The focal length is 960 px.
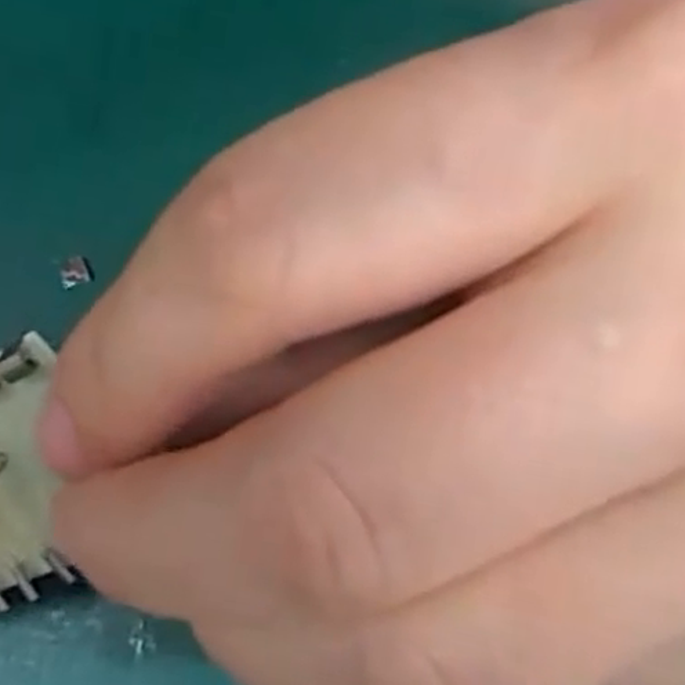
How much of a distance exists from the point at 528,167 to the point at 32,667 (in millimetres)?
142

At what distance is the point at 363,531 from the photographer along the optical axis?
0.079 metres

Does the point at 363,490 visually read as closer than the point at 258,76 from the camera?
Yes

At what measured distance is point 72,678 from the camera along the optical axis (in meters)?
0.177

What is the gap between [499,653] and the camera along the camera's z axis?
0.086 meters

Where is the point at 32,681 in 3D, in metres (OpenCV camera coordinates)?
(-0.059, 0.064, 0.177)

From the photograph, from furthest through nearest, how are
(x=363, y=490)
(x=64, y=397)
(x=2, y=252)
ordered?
(x=2, y=252) > (x=64, y=397) > (x=363, y=490)

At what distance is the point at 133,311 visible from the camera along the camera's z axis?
3.77 inches

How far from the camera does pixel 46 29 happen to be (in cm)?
20.8

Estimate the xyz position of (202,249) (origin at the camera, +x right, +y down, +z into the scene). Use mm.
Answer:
(-13, -9, 88)

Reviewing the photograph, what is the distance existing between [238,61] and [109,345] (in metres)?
0.130

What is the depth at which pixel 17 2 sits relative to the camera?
209mm

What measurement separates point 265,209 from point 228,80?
0.136 metres

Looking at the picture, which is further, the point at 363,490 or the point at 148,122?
the point at 148,122

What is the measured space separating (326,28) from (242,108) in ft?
0.088

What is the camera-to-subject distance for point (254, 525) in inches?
3.27

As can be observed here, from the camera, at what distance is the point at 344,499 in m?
0.079

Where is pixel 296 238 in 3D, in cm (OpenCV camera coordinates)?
(-0.4, -0.9, 8.5)

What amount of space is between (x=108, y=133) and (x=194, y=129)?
0.018m

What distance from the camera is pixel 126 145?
20.6cm

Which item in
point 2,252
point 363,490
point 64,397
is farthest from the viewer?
point 2,252

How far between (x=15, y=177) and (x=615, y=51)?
15.2cm

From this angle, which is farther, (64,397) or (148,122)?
(148,122)
